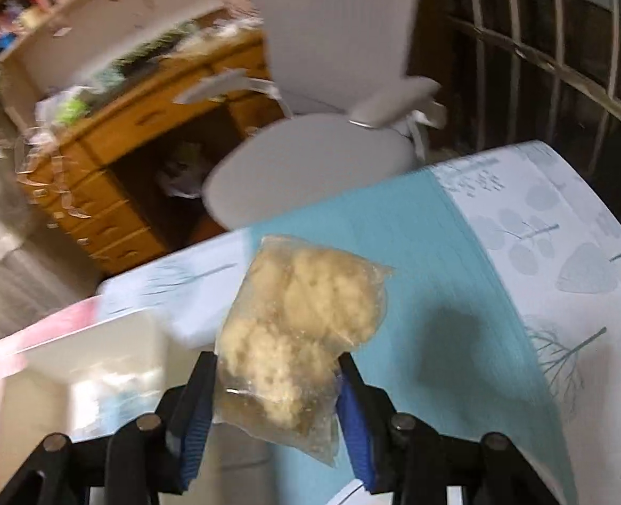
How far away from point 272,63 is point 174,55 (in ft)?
1.577

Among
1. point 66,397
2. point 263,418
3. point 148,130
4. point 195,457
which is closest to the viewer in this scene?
point 195,457

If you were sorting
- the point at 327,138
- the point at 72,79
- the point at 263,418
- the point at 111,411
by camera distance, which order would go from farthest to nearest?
the point at 72,79 > the point at 327,138 > the point at 111,411 > the point at 263,418

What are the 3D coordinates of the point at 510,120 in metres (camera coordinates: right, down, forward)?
(0.464, -0.307, 0.603)

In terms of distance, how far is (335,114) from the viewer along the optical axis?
86.7cm

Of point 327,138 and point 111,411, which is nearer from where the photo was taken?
point 111,411

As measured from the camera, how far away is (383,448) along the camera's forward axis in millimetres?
67

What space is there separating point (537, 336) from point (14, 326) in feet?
6.359

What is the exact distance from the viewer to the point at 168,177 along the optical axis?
136.9 centimetres

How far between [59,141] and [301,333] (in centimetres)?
119.8

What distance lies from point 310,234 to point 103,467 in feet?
1.012

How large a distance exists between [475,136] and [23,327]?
2.059 meters

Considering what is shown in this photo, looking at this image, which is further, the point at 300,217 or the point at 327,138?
the point at 327,138

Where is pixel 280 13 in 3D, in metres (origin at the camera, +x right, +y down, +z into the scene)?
(-0.059, -0.643, 0.700)

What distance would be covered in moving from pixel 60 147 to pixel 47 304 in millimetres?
780

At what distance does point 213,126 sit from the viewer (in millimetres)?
1404

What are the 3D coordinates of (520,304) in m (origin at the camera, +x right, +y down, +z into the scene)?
(0.184, 0.041, 0.239)

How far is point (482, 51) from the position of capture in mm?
567

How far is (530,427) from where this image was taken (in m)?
0.176

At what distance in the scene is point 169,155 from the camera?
1455mm

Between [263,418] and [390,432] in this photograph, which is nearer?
[390,432]

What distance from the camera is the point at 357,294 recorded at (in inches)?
5.01

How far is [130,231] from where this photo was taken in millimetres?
1170
